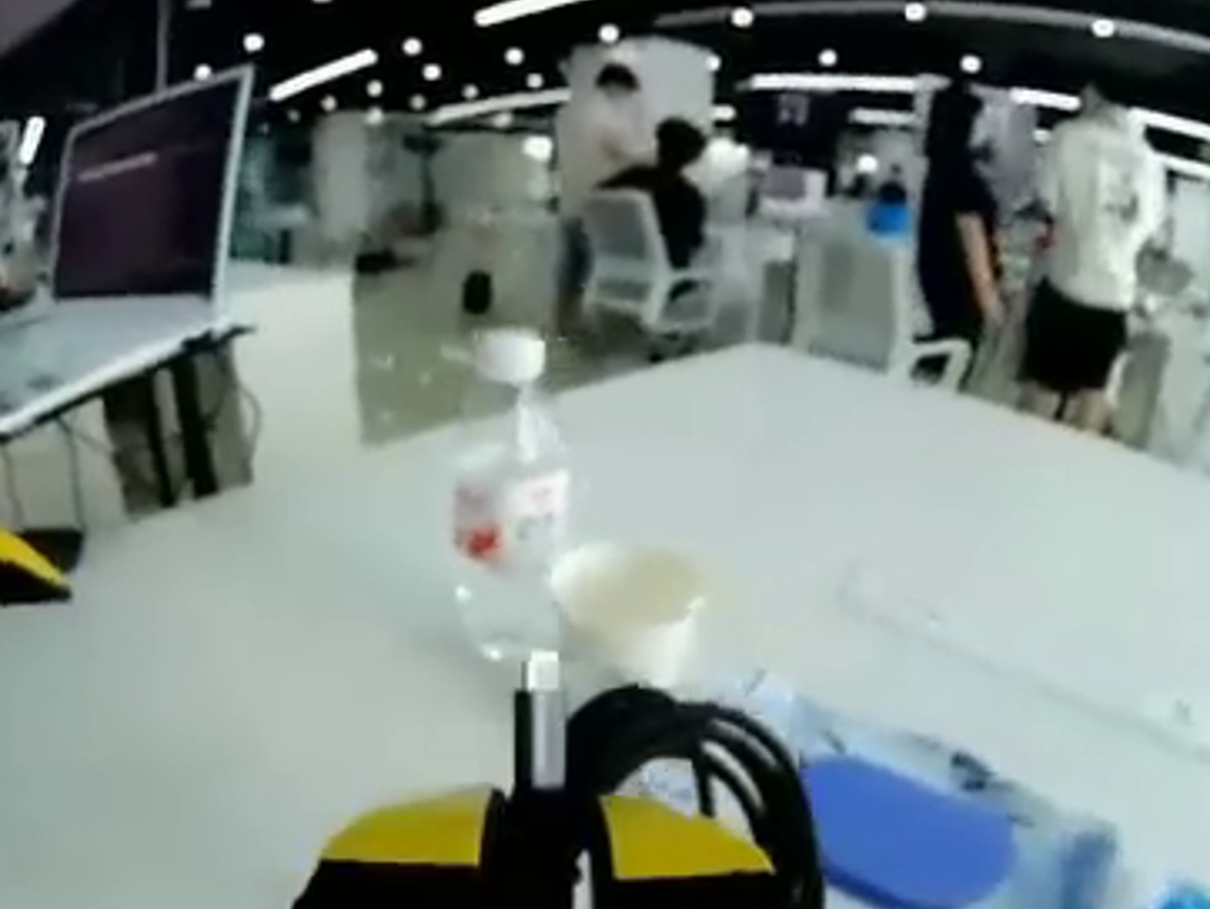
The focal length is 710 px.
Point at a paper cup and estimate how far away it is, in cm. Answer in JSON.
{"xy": [633, 599], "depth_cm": 30.4}
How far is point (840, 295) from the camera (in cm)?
227.7
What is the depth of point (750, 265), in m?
3.26
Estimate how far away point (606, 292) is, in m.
3.02
